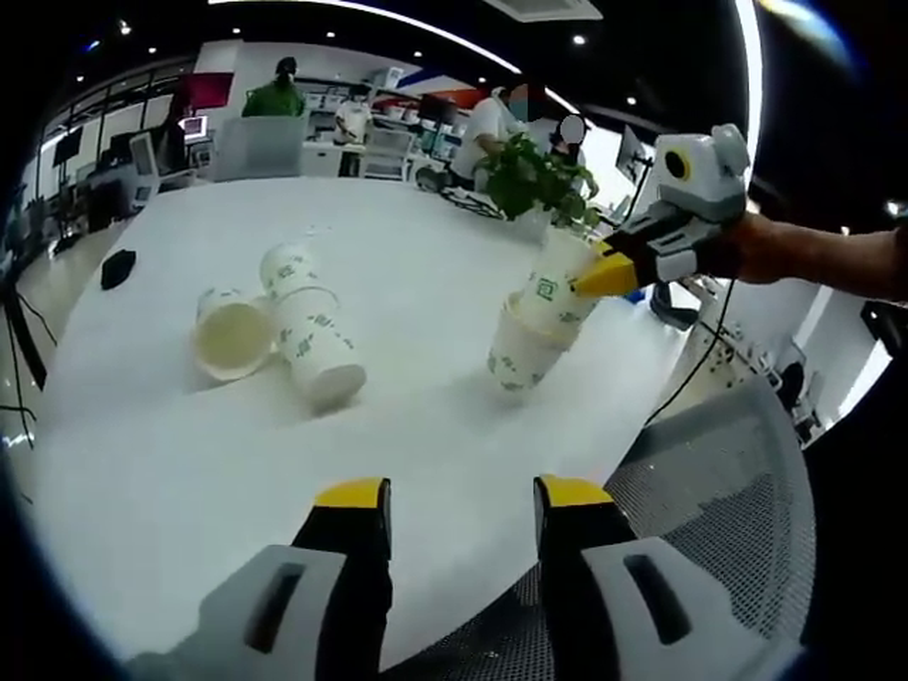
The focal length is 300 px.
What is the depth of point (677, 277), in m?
0.180
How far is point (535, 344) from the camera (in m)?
0.243
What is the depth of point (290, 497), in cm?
16.1
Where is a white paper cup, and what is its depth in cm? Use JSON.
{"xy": [525, 353], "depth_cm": 25.2}
